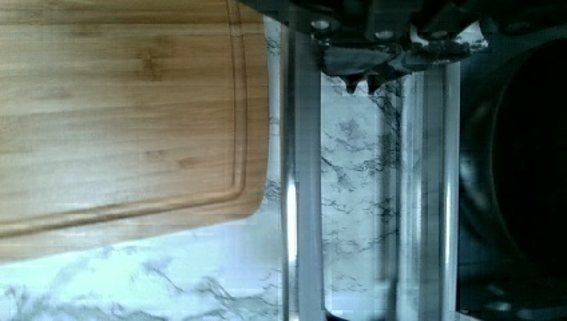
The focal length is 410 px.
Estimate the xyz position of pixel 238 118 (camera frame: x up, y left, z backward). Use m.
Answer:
(0.026, 0.035, -0.284)

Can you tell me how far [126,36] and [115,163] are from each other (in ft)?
0.258

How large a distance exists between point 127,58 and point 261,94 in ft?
0.290

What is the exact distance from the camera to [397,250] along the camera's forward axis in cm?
35.0

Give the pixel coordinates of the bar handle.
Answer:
(301,201)

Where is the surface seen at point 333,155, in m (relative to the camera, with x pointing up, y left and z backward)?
(0.001, -0.035, -0.332)

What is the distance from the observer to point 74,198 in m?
0.246

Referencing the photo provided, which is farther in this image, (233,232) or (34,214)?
(233,232)

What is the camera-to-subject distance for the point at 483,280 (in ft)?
1.080

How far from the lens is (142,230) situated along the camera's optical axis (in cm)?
25.9

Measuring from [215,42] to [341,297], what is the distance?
8.60 inches

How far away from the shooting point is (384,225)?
1.142 feet

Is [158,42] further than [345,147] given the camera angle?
No

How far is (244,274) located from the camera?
0.304 metres

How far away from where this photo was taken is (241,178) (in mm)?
283

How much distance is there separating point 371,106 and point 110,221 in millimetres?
216

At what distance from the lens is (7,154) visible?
23.3cm

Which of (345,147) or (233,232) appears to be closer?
(233,232)
